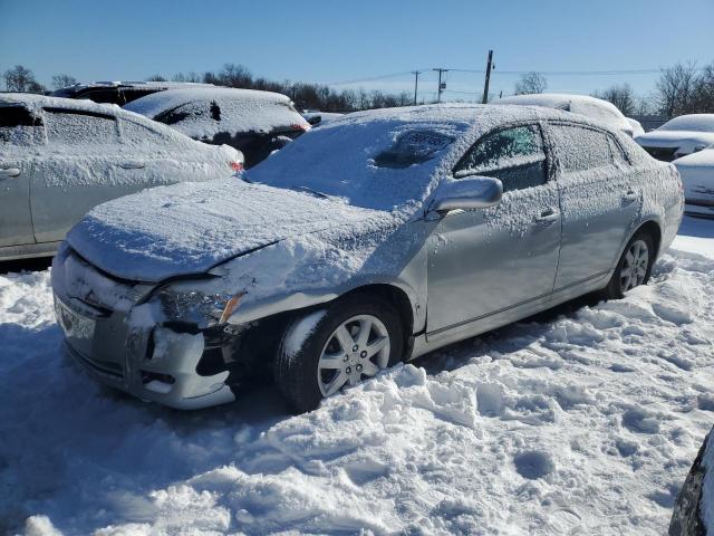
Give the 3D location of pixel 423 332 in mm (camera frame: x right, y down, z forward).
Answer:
(354, 342, 3143)

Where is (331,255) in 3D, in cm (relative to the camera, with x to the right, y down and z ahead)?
(-12, -6, 270)

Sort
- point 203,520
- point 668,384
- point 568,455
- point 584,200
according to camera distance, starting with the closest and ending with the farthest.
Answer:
point 203,520 → point 568,455 → point 668,384 → point 584,200

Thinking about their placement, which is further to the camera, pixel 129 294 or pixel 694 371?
pixel 694 371

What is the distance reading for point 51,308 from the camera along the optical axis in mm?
4113

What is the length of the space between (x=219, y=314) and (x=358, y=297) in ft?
2.31

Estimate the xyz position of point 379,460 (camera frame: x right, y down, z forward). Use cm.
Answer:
(9, 80, 245)

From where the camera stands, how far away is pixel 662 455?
262 centimetres

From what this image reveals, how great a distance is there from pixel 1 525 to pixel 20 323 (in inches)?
80.1

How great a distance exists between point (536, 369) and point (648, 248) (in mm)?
1936

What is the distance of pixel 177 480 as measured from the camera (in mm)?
2379

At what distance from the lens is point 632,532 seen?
2.16 meters

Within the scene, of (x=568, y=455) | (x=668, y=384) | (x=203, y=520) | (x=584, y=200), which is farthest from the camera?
(x=584, y=200)

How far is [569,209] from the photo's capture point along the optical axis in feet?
12.4

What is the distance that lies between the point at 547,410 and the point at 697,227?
6.33 m

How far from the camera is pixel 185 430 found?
8.95 feet

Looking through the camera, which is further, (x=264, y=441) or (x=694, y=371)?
(x=694, y=371)

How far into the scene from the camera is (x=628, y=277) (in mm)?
4590

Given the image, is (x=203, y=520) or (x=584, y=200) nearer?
(x=203, y=520)

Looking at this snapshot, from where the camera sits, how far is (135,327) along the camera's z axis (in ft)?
8.05

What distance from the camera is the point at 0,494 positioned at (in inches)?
91.4

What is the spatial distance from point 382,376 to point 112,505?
4.39 ft

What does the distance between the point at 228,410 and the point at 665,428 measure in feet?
6.93
